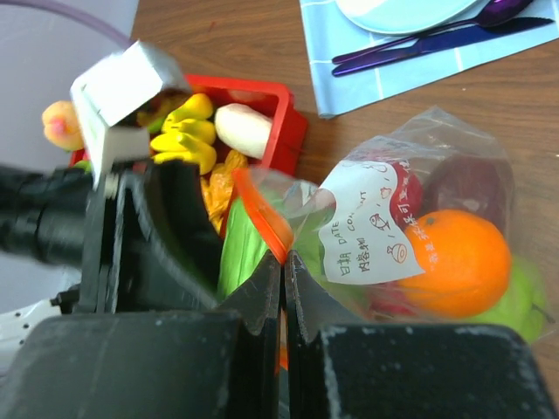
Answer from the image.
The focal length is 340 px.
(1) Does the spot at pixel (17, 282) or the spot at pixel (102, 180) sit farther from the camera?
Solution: the spot at pixel (17, 282)
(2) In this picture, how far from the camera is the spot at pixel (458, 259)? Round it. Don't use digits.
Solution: eight inches
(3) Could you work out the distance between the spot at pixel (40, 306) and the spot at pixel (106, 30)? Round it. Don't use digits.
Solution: twenty-one inches
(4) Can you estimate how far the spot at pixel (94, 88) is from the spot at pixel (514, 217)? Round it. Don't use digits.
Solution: fourteen inches
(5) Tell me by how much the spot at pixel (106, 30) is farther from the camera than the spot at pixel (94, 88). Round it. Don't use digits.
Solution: nineteen inches
